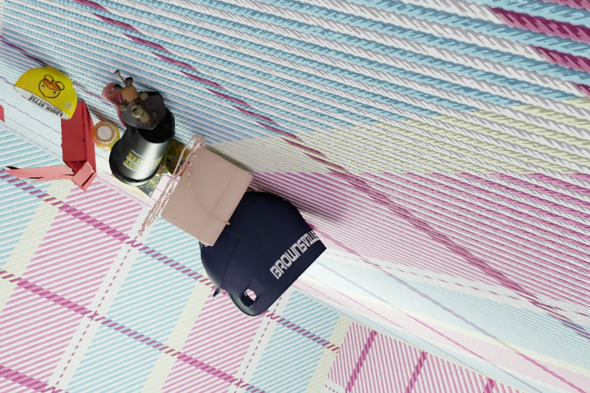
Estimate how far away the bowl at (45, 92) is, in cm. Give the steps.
Opposite edges: (20, 76), (76, 108)
Real span across the line of sight ≈ 12.1 cm
Span in pixels = sqrt((76 - 20)^2 + (108 - 76)^2) = 64 px
Focal length ≈ 570 px
Depth = focal length * real span / span in pixels = 570 * 12.1 / 64 = 107.8 cm
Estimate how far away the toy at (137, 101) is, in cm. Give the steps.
Opposite edges: (114, 73), (163, 102)
Real span across the line of sight ≈ 8.7 cm
Span in pixels = sqrt((163 - 114)^2 + (102 - 73)^2) = 57 px
Depth = focal length * real span / span in pixels = 570 * 8.7 / 57 = 87.0 cm
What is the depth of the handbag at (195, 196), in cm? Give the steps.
Opposite edges: (196, 134), (139, 236)
Real span across the line of sight ≈ 20.4 cm
Span in pixels = sqrt((196 - 139)^2 + (236 - 134)^2) = 117 px
Depth = focal length * real span / span in pixels = 570 * 20.4 / 117 = 99.4 cm
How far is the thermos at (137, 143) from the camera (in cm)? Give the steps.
Opposite edges: (168, 109), (131, 184)
Real span across the line of sight ≈ 14.8 cm
Span in pixels = sqrt((168 - 131)^2 + (184 - 109)^2) = 84 px
Depth = focal length * real span / span in pixels = 570 * 14.8 / 84 = 100.4 cm
